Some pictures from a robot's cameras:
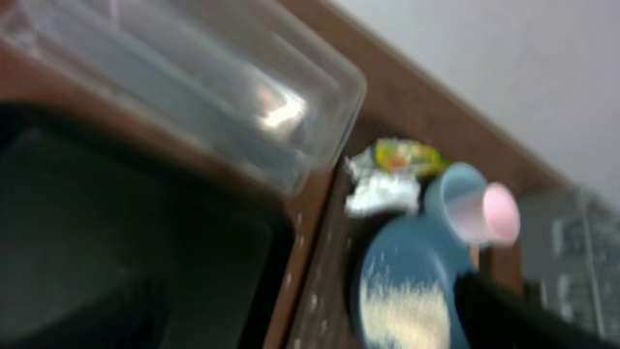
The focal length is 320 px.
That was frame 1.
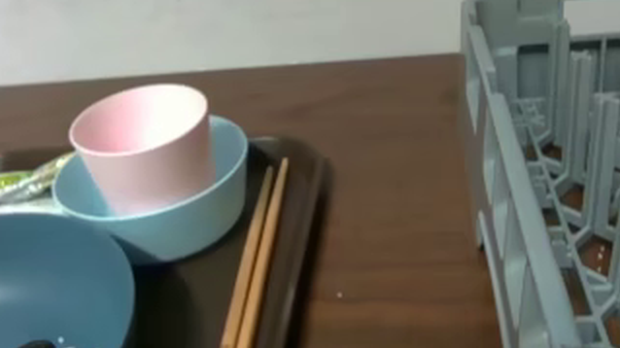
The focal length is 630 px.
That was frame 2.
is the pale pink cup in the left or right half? Left.
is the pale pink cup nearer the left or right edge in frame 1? Right.
